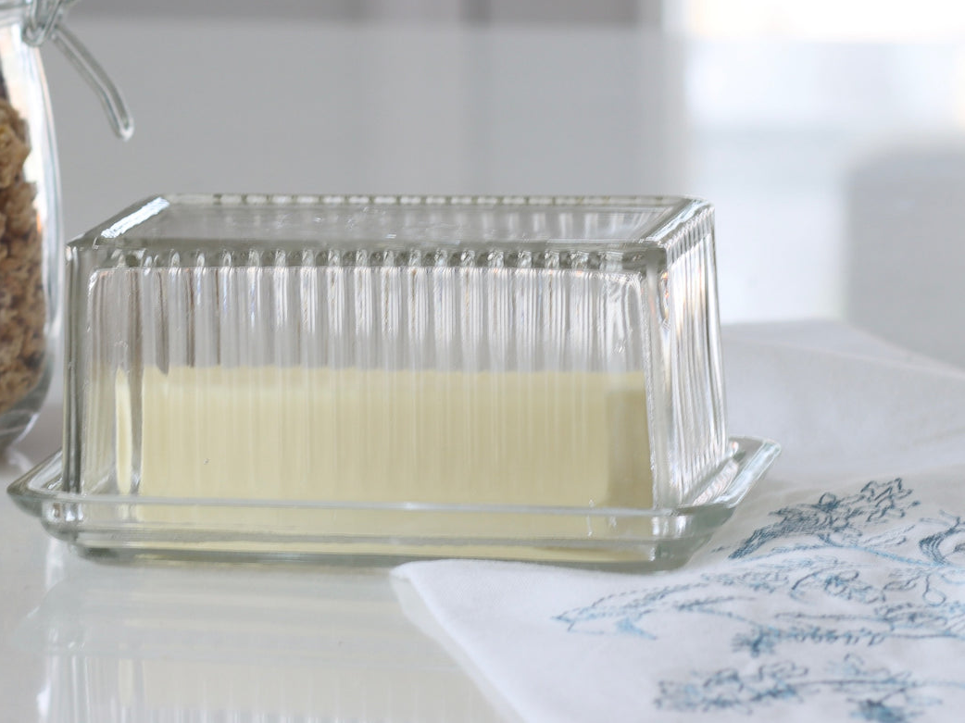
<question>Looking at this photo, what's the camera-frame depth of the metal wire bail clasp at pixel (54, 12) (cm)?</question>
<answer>70.9 centimetres</answer>
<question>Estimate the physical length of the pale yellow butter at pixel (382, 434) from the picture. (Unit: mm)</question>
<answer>120 millimetres</answer>
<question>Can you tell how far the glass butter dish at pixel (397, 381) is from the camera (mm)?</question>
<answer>599 millimetres</answer>
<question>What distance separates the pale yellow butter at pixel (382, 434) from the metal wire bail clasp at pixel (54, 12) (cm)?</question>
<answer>17.6 centimetres</answer>
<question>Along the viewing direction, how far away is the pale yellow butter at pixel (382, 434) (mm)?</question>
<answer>596 millimetres</answer>
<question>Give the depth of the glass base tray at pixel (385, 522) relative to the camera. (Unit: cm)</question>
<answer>59.1 centimetres</answer>
